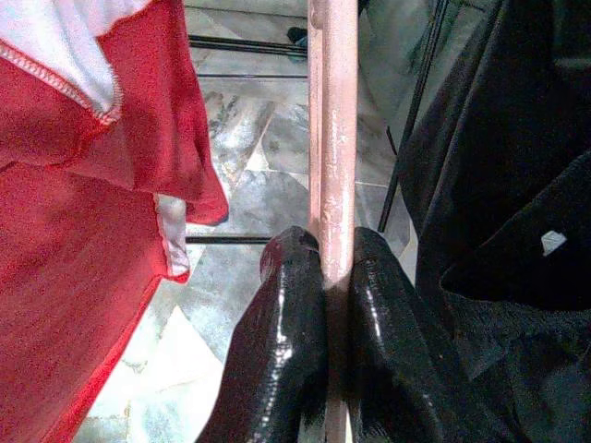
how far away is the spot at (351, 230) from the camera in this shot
Depth: 75mm.
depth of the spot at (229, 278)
The spot at (229, 278) sits about 845mm away.
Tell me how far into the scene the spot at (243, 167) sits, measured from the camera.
About 1035mm.
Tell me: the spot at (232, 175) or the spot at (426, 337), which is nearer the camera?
That's the spot at (426, 337).
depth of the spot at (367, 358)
That's 61mm.
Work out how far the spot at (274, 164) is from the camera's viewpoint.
Approximately 1059mm.
